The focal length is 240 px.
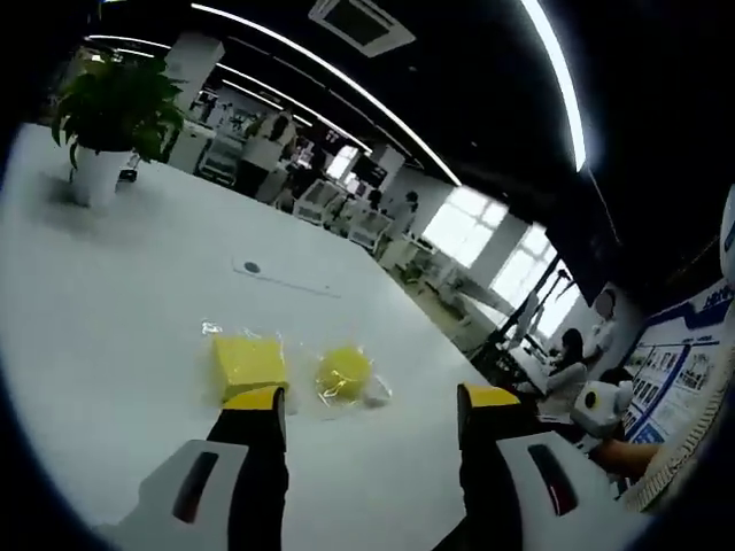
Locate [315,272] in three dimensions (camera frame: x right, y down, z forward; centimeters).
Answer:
(-16.5, -1.1, 70.0)

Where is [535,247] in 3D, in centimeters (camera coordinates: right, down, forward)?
(343.2, -60.4, 422.9)

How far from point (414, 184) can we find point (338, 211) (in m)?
3.46

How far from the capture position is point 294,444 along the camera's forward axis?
226 millimetres

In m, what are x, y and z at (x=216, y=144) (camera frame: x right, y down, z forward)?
(-1.830, -1.560, 2.123)

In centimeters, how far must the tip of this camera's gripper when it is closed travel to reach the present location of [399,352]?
47.9

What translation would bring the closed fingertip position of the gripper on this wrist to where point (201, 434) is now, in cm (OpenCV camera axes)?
(-17.2, 11.2, 3.9)

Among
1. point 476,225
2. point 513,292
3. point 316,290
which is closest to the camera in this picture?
point 316,290

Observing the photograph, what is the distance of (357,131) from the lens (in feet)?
19.97

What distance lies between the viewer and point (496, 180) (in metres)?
4.31

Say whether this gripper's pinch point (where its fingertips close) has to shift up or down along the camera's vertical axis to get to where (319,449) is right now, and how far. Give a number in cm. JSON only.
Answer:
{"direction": "down", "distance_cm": 16.2}

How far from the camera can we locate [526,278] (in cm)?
424.2

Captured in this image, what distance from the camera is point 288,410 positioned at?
0.27m

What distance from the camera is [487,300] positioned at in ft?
15.30

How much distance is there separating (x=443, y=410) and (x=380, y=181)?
3875mm

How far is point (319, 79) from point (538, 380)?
19.671ft

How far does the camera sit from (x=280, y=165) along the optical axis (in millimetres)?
2783

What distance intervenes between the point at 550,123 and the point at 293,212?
3400 mm

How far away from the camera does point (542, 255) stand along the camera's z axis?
4094 mm

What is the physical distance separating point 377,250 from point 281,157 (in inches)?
82.34

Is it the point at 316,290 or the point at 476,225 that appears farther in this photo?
the point at 476,225

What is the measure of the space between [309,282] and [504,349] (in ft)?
2.40

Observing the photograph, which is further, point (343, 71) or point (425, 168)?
point (425, 168)

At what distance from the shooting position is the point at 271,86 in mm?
4299

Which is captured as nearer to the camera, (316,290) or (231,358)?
(231,358)

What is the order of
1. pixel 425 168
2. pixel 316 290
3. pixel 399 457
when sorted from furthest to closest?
pixel 425 168 > pixel 316 290 > pixel 399 457

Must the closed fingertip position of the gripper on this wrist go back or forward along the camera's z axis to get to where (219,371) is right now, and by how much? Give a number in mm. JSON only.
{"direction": "forward", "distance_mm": 91}
